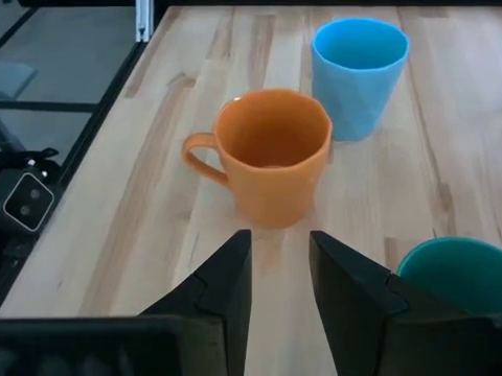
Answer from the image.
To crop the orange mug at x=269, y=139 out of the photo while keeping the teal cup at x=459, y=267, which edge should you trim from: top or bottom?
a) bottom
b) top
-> b) top
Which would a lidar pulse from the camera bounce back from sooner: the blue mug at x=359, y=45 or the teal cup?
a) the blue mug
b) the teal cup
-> b) the teal cup
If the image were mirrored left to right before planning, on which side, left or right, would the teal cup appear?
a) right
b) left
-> b) left
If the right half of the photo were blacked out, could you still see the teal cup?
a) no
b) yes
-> a) no
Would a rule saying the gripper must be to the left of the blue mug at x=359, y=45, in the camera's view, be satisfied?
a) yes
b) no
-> a) yes
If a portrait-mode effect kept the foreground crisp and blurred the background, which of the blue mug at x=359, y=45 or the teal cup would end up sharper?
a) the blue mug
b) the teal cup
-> b) the teal cup
